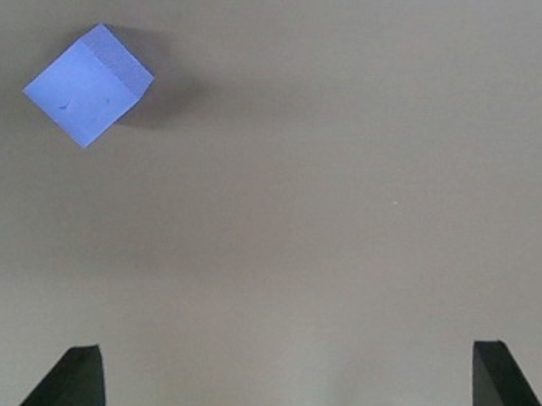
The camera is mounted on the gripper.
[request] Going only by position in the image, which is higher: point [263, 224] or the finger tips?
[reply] Point [263, 224] is higher in the image.
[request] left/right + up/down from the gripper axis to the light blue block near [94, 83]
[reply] It's 15.7 cm to the left and 5.6 cm up in the gripper's frame.
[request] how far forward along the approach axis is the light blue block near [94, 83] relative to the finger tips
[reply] Approx. 29.8 cm.
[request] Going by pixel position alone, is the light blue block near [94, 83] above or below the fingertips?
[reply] The light blue block near [94, 83] appears above the fingertips in the photo.
